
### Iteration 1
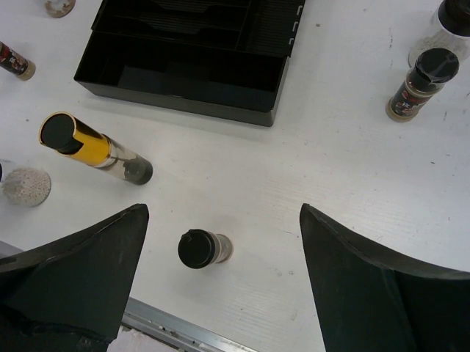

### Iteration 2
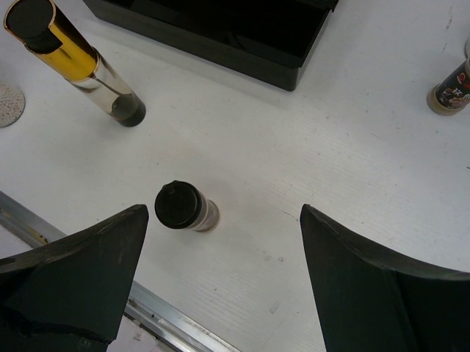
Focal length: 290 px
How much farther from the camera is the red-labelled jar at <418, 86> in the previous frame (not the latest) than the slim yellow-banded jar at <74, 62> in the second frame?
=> 6.6 cm
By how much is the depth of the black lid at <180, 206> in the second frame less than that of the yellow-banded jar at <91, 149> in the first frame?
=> 6.9 cm
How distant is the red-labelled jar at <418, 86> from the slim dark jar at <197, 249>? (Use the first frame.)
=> 30.1 cm
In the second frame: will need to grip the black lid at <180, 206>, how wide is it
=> 3.9 cm
